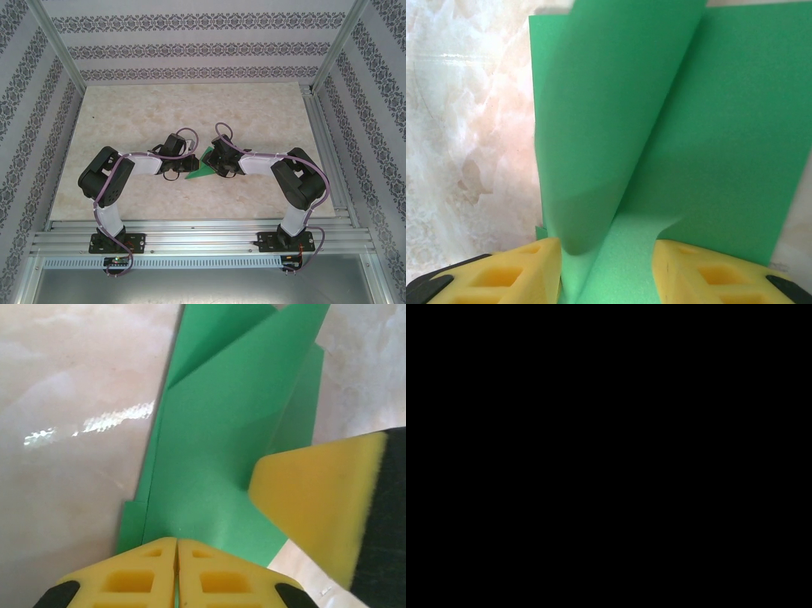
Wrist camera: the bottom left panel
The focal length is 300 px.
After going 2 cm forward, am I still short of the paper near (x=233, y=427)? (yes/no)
Yes
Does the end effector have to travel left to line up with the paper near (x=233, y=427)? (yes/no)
No
